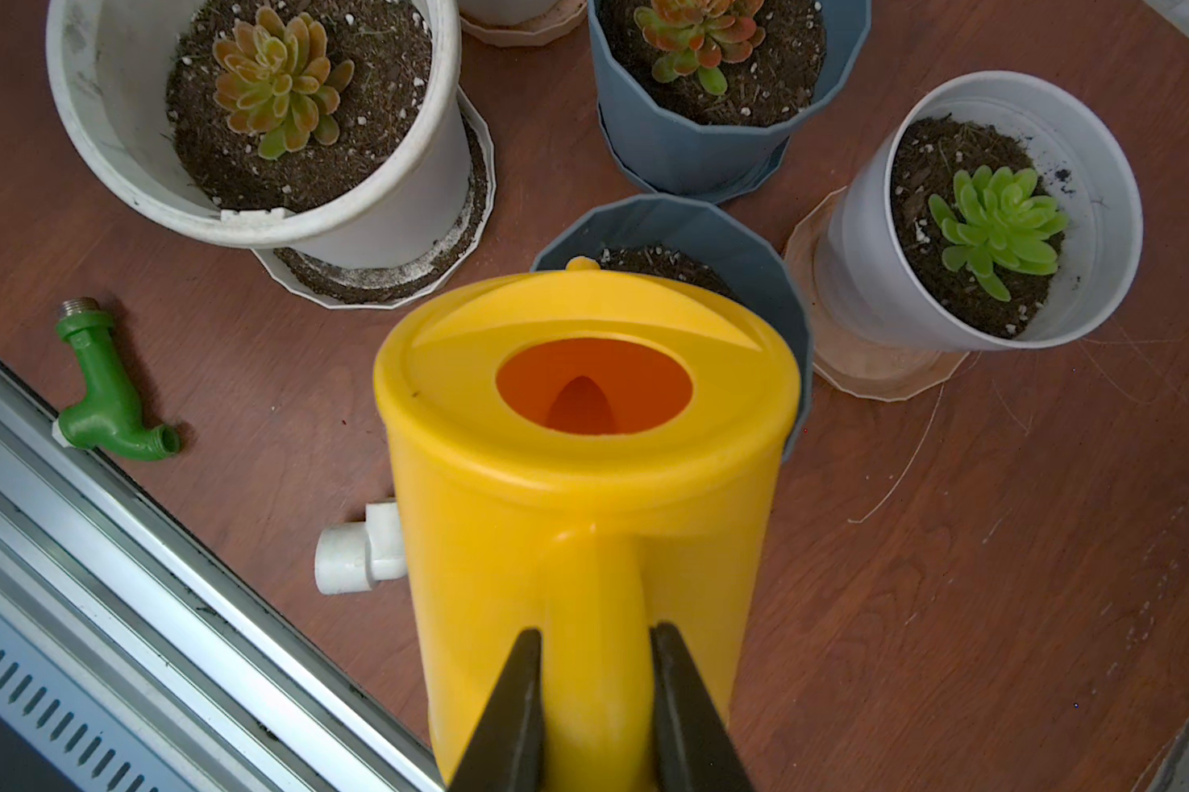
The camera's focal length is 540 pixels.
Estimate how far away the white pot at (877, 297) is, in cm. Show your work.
Actual span: about 13.3 cm
Edge pixels: (979, 72), (979, 350)
Apparent span = 350 - 72 = 278 px
Distance from the camera = focal length * actual span / apparent span = 540 * 13.3 / 278 = 25.8 cm
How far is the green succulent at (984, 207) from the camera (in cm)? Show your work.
Actual span: about 5.7 cm
Edge pixels: (962, 170), (1025, 273)
Apparent span = sqrt((1025 - 962)^2 + (273 - 170)^2) = 121 px
Distance from the camera = focal length * actual span / apparent span = 540 * 5.7 / 121 = 25.4 cm
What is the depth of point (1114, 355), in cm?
38.3
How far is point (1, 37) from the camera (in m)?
0.365
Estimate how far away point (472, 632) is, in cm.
9.8
